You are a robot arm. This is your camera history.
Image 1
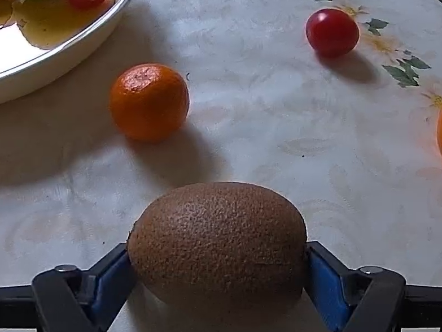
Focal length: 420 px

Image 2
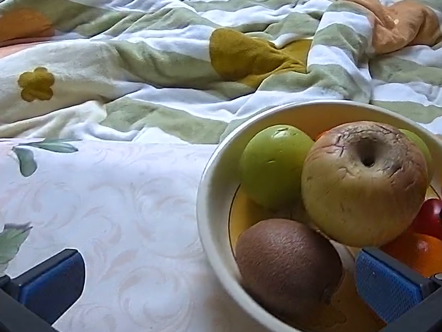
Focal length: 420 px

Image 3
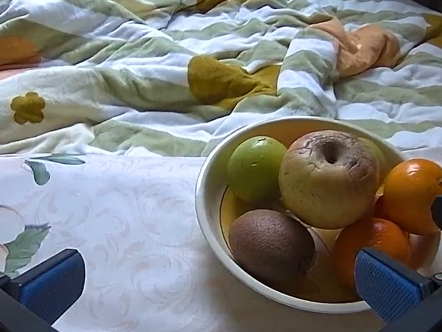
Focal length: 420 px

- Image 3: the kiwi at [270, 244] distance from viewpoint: 271 mm
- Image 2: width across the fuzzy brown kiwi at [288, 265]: 61 mm
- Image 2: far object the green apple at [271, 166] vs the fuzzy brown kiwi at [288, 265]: the green apple
